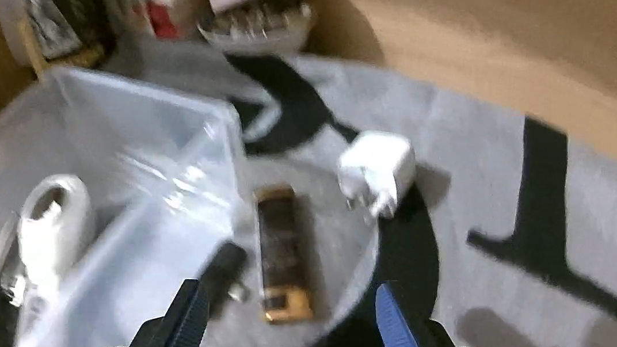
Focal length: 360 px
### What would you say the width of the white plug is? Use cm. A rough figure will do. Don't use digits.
Four centimetres

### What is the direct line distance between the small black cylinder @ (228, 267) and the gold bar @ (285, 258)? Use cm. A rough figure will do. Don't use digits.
Three centimetres

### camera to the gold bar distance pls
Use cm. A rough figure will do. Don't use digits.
Eighteen centimetres

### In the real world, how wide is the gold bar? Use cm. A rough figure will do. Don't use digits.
Two centimetres

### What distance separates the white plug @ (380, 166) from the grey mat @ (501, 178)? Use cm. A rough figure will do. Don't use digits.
Ten centimetres

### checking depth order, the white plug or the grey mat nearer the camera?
The white plug

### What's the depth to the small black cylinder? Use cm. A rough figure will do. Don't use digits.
Eighteen centimetres

